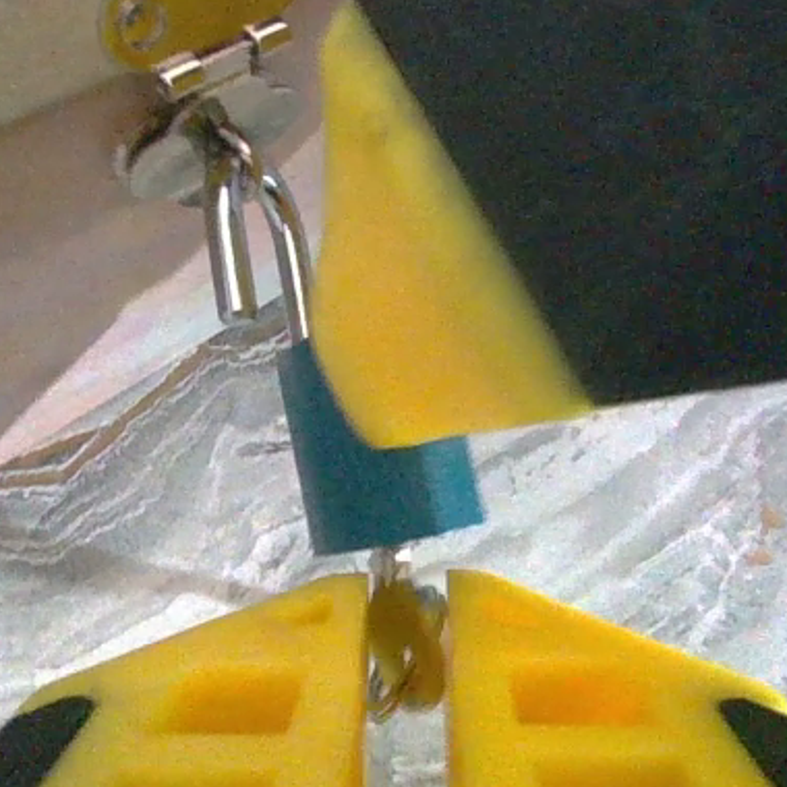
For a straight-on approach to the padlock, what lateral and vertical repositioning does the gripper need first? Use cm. 0.3 to the left and 1.9 up
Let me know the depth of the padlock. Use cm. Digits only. 8.2
